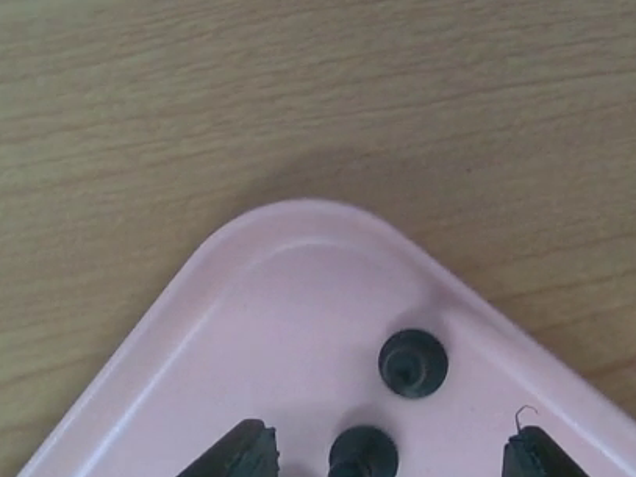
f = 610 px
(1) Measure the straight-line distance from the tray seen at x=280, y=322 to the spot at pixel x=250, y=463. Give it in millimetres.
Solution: My estimate is 72 millimetres.
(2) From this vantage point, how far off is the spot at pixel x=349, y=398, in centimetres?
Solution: The camera is 14.3 centimetres from the spot at pixel x=349, y=398.
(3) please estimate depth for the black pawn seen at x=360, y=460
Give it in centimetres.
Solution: The camera is 13.3 centimetres from the black pawn seen at x=360, y=460.
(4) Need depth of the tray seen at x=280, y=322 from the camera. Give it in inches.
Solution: Close to 5.9 inches.
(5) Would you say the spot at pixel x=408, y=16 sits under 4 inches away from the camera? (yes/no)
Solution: no
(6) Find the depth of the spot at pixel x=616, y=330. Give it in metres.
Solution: The spot at pixel x=616, y=330 sits about 0.131 metres away.
